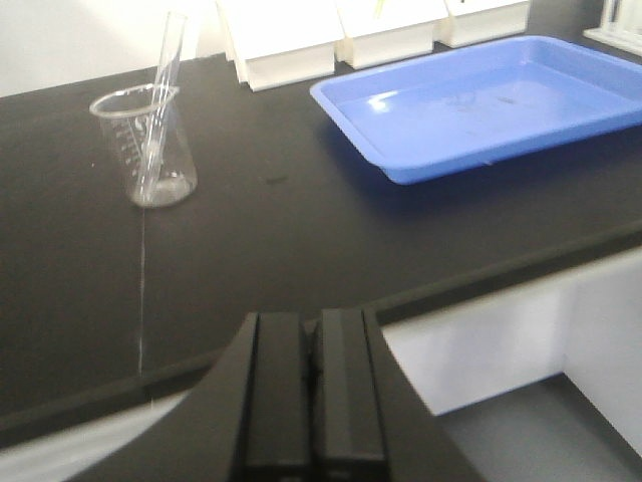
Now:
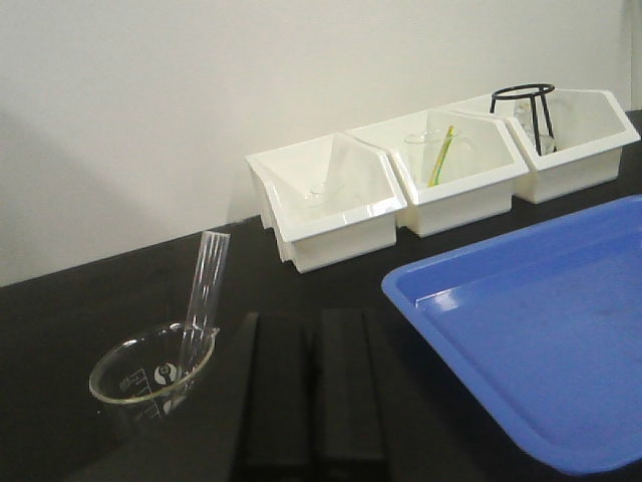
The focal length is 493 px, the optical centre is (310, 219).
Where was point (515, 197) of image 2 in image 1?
[437, 42]
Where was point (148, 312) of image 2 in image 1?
hidden
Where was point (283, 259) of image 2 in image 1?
[240, 81]
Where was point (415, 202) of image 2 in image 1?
[351, 36]
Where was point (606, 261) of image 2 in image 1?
[483, 83]
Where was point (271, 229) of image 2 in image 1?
[232, 61]
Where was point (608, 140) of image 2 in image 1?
out of view
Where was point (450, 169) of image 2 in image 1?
[391, 16]
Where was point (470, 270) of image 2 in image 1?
[382, 85]
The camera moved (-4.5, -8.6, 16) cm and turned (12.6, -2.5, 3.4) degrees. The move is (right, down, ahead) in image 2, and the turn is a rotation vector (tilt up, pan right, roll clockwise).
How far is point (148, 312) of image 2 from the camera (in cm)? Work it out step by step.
Same point in image 1: hidden, so can't triangulate
Depth ≈ 58.2 cm
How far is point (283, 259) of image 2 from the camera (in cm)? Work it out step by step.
Same point in image 1: (240, 81)
Lens distortion: small
With the camera's turn undone = (240, 81) rotated by (-12.6, 2.5, -3.4) degrees = (259, 197)
Disparity in y = 197 - 259 = -62 px
Pixels from centre = 197 - 219 = -22 px
Depth = (focal length × move down - pixels from centre × move ahead) / disparity = (493 × (-8.6) - (-22) × 16) / (-62) = (-4239.8 - (-352)) / (-62) = -3887.8 / (-62) = 62.7 cm
